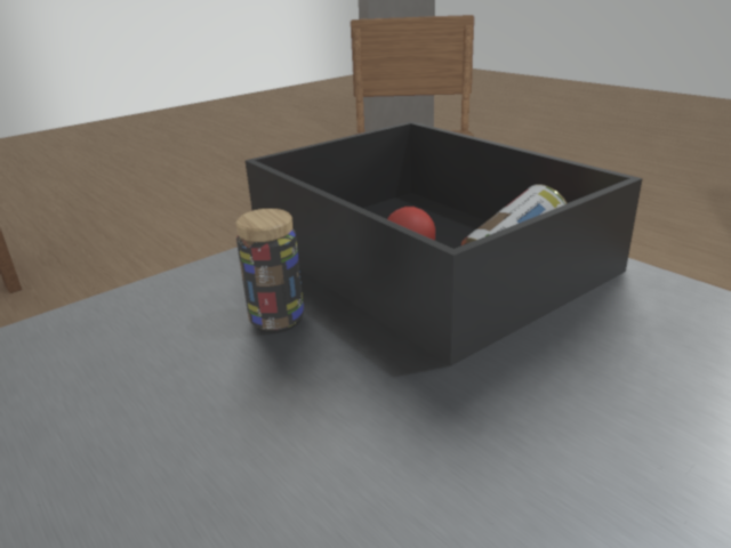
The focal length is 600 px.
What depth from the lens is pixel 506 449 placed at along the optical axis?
48.0 cm

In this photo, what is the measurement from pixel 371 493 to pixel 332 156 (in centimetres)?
55.9

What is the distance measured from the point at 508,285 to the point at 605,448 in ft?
0.589

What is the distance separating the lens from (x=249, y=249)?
60.2 centimetres

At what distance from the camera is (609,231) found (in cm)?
67.7

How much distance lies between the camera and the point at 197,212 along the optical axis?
284.0 cm

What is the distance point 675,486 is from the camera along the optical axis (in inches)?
17.31

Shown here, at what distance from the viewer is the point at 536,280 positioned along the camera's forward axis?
0.621 metres

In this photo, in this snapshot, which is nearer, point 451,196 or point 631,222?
point 631,222

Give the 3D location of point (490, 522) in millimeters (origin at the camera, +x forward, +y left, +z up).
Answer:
(419, -88, -174)

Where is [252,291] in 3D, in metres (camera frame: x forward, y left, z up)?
(0.627, 0.118, -0.019)

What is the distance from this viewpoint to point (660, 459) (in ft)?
1.522

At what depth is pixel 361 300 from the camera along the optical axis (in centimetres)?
67.9

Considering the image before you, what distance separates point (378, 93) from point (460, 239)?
56.74 inches

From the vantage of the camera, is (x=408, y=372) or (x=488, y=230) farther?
(x=488, y=230)

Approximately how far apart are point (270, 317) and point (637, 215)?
2360 millimetres
